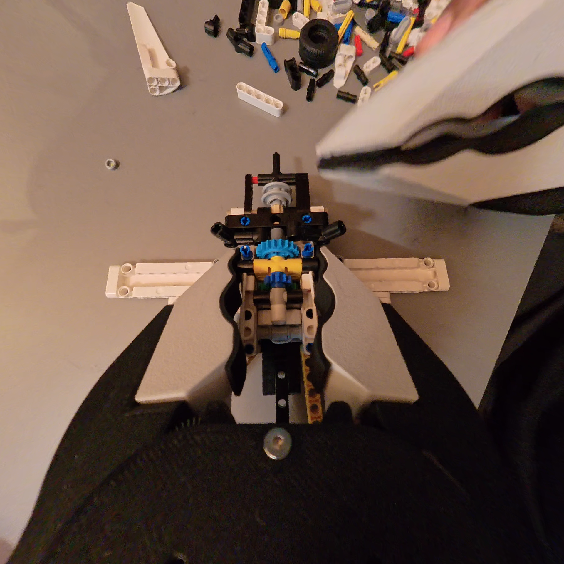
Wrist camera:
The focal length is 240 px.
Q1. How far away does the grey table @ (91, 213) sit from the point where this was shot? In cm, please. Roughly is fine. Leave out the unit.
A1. 18

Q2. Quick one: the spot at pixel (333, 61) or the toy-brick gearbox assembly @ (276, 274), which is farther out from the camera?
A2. spot at pixel (333, 61)

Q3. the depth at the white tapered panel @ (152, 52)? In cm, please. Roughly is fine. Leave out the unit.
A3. 19

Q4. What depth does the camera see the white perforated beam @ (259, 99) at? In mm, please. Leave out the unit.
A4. 186

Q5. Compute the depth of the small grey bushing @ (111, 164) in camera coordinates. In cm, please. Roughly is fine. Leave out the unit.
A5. 18

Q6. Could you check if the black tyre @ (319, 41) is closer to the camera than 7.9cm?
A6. no

